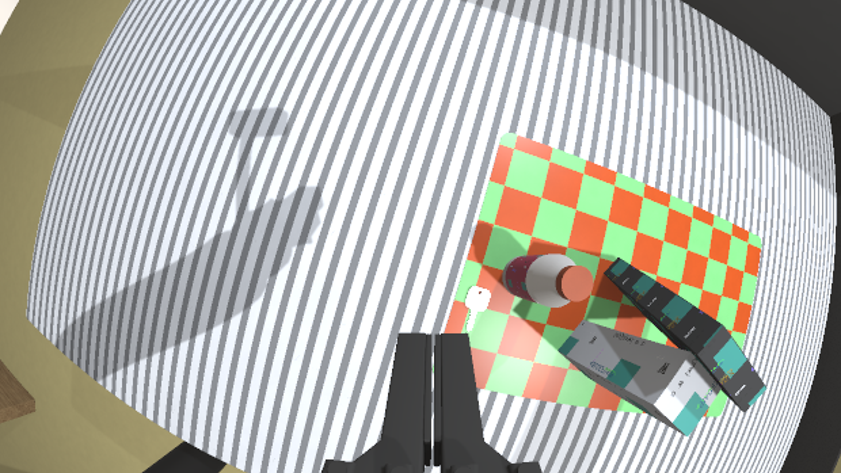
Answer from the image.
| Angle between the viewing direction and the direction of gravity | 4 degrees |
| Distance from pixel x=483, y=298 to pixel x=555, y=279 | 0.14m |
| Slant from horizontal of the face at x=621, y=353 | 90 degrees |
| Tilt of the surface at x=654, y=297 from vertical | 0 degrees |
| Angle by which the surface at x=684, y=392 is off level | 0 degrees |
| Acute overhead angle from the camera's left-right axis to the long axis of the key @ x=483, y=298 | 72 degrees |
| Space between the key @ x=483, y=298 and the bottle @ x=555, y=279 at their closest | 0.02m |
